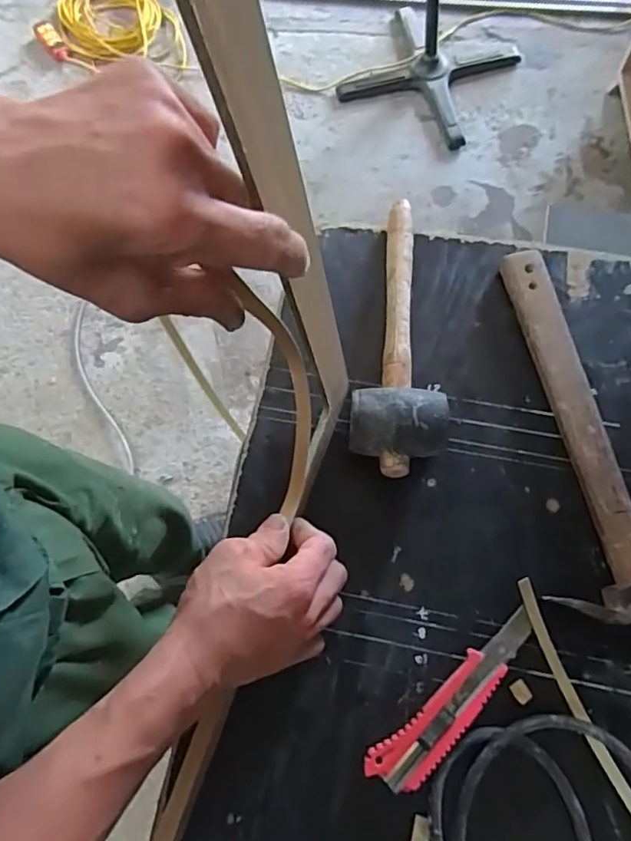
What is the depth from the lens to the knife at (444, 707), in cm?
42.7
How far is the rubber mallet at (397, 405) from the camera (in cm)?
50.6
